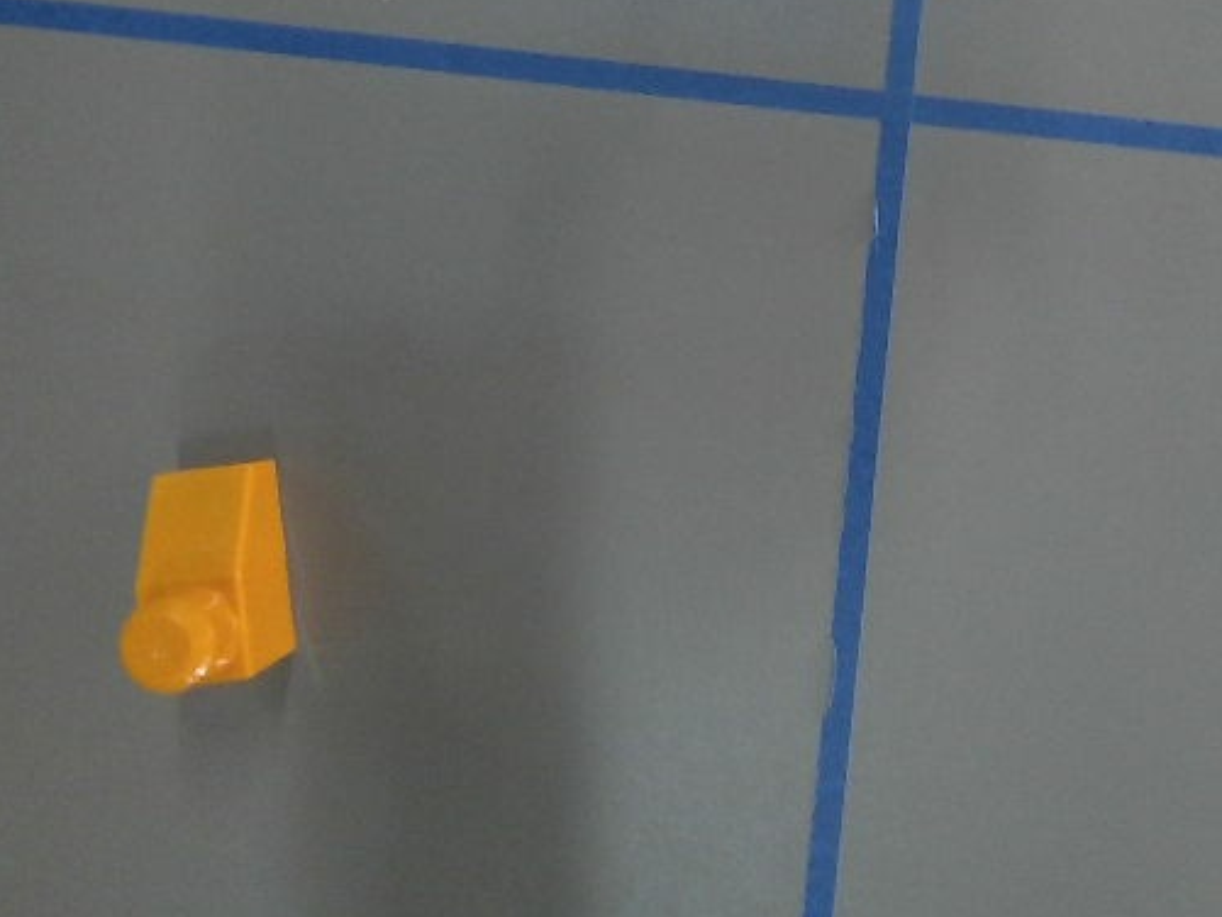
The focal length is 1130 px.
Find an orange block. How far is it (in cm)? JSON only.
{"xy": [210, 623], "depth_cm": 32.3}
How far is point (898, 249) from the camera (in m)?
0.383
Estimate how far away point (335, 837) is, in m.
0.370
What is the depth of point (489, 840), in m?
0.372
